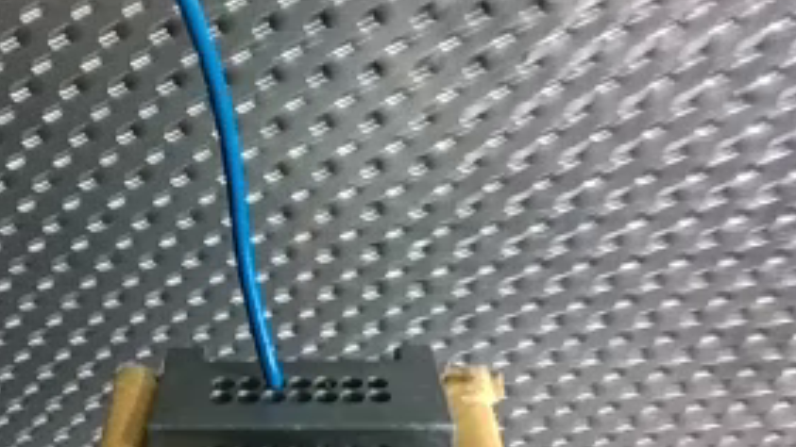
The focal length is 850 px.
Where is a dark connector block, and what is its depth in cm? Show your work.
Position in the image: (298, 442)
Endpoints: (148, 421), (448, 418)
Size in pixels = √((448 − 148)² + (421 − 418)²) = 300 px
Actual size ≈ 4.0 cm
Distance = focal length × actual size ÷ size in pixels = 850 × 4.0 ÷ 300 = 11.3 cm
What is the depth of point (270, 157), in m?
0.354
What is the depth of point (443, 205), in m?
0.360
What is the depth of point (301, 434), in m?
0.113
